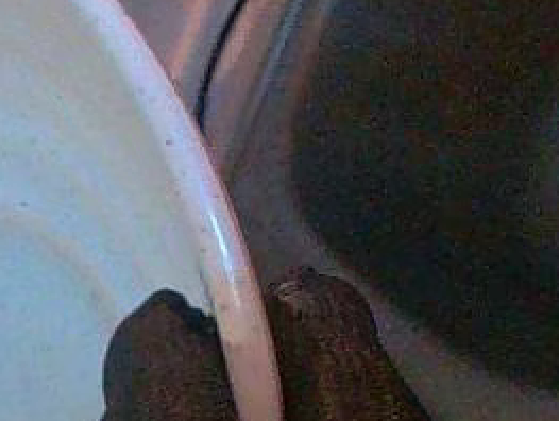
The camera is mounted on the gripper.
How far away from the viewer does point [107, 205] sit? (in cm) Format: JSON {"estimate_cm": 11.9}
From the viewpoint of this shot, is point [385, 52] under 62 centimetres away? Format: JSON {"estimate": true}
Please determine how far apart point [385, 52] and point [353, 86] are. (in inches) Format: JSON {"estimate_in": 1.1}
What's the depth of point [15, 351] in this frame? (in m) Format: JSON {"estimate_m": 0.136}
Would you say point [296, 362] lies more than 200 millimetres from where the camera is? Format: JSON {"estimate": false}
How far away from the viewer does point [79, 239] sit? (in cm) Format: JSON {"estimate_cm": 12.7}
